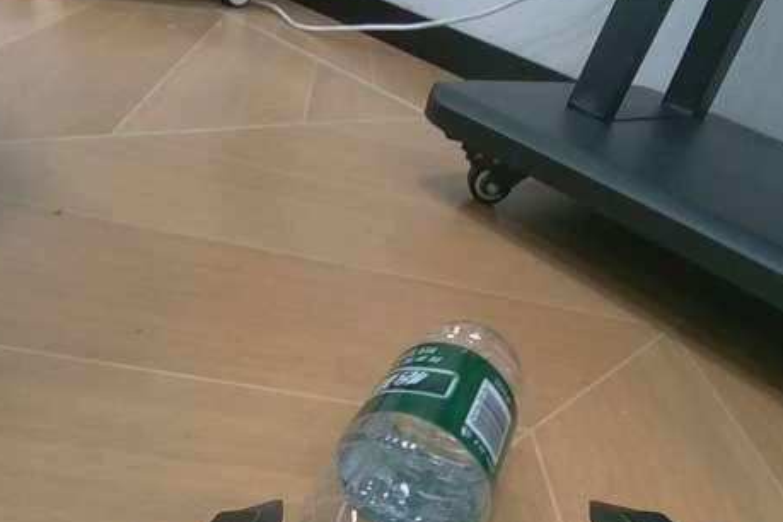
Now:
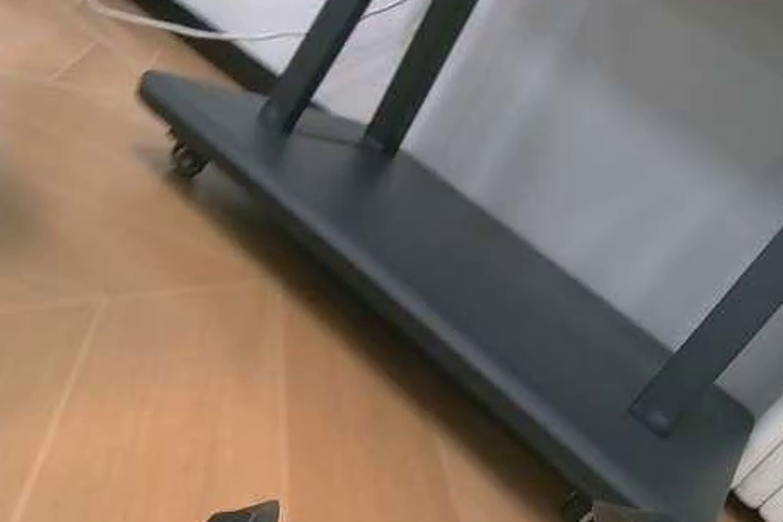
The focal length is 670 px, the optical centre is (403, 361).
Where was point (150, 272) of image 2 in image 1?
[546, 361]
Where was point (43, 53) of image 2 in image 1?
[281, 91]
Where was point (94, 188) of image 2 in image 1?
[419, 251]
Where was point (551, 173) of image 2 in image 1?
out of view
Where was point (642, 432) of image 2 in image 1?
out of view
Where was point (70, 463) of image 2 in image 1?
out of view
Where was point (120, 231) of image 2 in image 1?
[479, 306]
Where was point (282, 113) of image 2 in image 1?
[600, 99]
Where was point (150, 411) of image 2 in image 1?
out of view
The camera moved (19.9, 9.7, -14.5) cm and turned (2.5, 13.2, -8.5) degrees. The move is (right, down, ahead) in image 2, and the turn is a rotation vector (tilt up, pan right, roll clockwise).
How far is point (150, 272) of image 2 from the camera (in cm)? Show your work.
Same point in image 1: (546, 361)
Lens distortion: small
With the camera's turn undone = (546, 361) rotated by (-2.5, -13.2, 8.5) degrees = (386, 399)
Parallax in x = 386 - 150 = 236 px
Pixels from centre = 386 - 403 = -17 px
Depth = (focal length * move right - pixels from centre * move ahead) / parallax = (670 * 19.9 - (-17) * (-14.5)) / 236 = (13333 - 246.5) / 236 = 13086.5 / 236 = 55.5 cm
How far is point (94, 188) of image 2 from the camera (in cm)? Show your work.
Same point in image 1: (419, 251)
Lens distortion: small
With the camera's turn undone = (419, 251) rotated by (-2.5, -13.2, 8.5) degrees = (278, 271)
Parallax in x = 278 - 94 = 184 px
Pixels from centre = 278 - 403 = -125 px
Depth = (focal length * move right - pixels from centre * move ahead) / parallax = (670 * 19.9 - (-125) * (-14.5)) / 184 = (13333 - 1812.5) / 184 = 11520.5 / 184 = 62.6 cm
